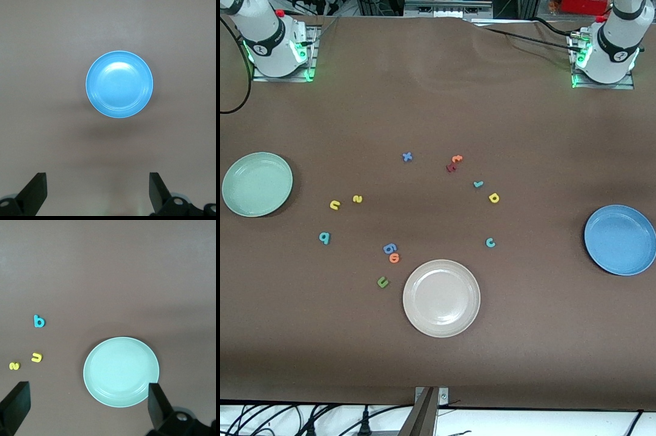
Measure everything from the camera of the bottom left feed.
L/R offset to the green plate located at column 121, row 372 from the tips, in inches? right: 2.4
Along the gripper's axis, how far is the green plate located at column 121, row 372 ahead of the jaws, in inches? 14.5
